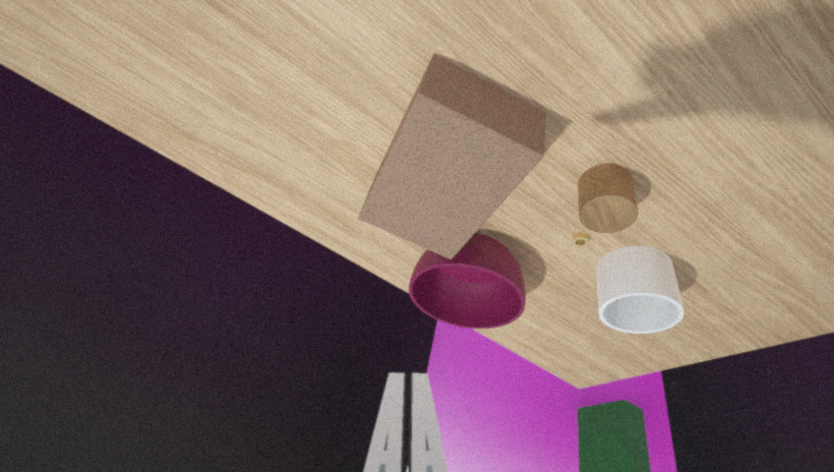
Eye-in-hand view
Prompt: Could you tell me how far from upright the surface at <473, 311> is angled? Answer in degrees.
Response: About 9°.

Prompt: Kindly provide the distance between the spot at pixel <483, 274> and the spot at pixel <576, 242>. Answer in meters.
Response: About 0.08 m.

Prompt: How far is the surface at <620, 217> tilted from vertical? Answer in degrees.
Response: About 90°.

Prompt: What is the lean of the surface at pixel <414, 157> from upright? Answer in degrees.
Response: About 90°.

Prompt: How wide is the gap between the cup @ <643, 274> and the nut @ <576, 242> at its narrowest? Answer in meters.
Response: About 0.02 m.

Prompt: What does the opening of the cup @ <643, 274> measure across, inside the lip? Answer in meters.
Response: About 0.05 m.

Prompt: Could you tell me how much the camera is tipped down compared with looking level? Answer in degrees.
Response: About 39°.

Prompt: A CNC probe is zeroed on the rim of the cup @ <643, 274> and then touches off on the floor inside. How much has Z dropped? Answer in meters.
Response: About 0.03 m.

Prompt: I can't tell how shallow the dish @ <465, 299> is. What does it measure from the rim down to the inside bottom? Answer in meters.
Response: About 0.04 m.

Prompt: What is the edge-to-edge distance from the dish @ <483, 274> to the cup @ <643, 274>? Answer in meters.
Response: About 0.05 m.

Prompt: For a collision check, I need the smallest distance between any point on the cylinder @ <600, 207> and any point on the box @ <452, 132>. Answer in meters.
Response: About 0.04 m.

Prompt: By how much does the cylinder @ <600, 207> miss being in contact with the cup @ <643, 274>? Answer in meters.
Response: About 0.05 m.

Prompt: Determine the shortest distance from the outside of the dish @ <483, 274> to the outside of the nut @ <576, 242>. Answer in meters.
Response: About 0.04 m.

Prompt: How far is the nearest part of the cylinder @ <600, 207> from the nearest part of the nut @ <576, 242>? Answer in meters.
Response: About 0.03 m.

